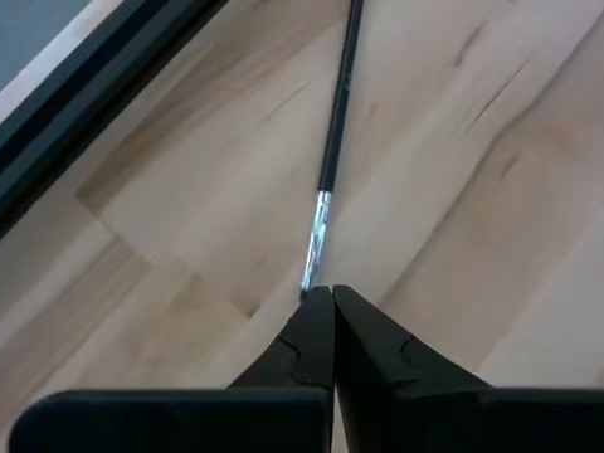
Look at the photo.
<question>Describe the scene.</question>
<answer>A thin black rod with a shiny silver section, like a paintbrush, lies on a light wooden surface. Black gripper fingers reach in from the bottom of the photo. A dark-edged object with a grey area fills the upper left corner.</answer>
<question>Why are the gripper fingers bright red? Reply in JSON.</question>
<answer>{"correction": "The gripper fingers are black, not bright red."}</answer>
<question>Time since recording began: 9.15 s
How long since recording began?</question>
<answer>It has been 9.15 s since recording began.</answer>
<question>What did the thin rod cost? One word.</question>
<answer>Unknown</answer>
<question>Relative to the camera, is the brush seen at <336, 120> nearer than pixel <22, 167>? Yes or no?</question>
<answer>No</answer>
